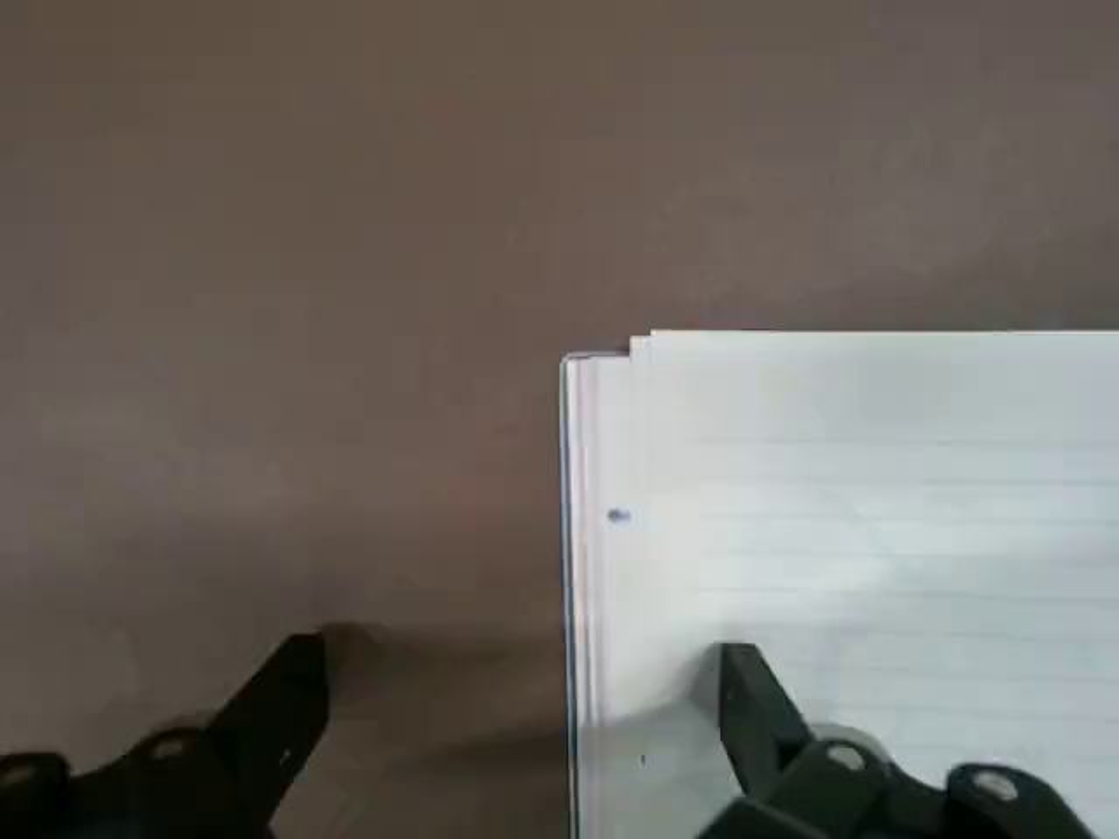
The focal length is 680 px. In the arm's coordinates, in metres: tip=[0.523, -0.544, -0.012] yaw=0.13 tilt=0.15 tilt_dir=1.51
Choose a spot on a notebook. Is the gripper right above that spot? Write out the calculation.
Notebook: pixel (883, 507)
Spot straight below the gripper: (526, 648)
Gap right in the image ≈ 0.075 m
Gap up in the image ≈ 0.034 m
Image right, in the arm's axes = (cos(yaw), sin(yaw)) = (cos(0.13), sin(0.13)) = (0.992, 0.130)
Image up, in the arm's axes = (-sin(yaw), cos(yaw)) = (-0.130, 0.992)
Move = gap right × image right + gap up × image up = 0.075 × (0.992, 0.130) + 0.034 × (-0.130, 0.992) = (0.070, 0.043) m
New position = tip + move = (0.523, -0.544) + (0.070, 0.043) = (0.593, -0.501) m
Length of the move = √(0.070² + 0.043²) = 0.082 m
Lined up (within 0.02 m)? 0.082 ≥ 0.02, so no
